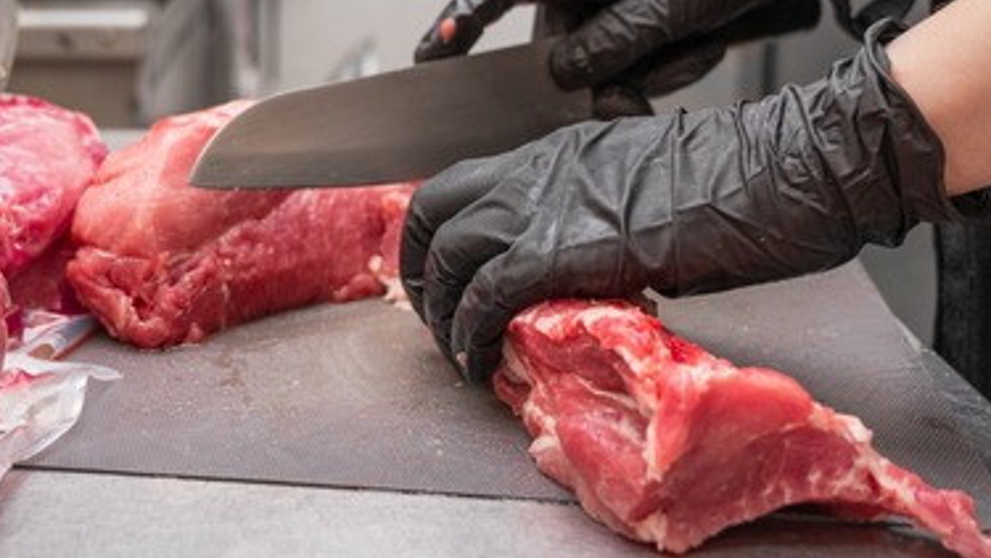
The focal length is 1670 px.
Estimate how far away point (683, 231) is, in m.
0.638
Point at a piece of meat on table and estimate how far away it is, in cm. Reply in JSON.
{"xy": [701, 435], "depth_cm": 54.8}
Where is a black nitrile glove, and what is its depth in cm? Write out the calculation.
Position in the image: (669, 207)
Opposite edges: (400, 271), (934, 138)
Size in pixels = sqrt((934 - 400)^2 + (271 - 138)^2) = 550 px
Actual size ≈ 21.1 cm
Depth = focal length * actual size / size in pixels = 1670 * 21.1 / 550 = 64.1 cm
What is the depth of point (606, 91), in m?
0.842
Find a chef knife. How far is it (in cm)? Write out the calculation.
Position in the image: (426, 112)
Opposite edges: (188, 181), (817, 17)
Size in pixels = sqrt((817 - 188)^2 + (181 - 17)^2) = 650 px
Actual size ≈ 29.2 cm
Depth = focal length * actual size / size in pixels = 1670 * 29.2 / 650 = 75.0 cm
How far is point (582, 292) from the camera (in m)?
0.640
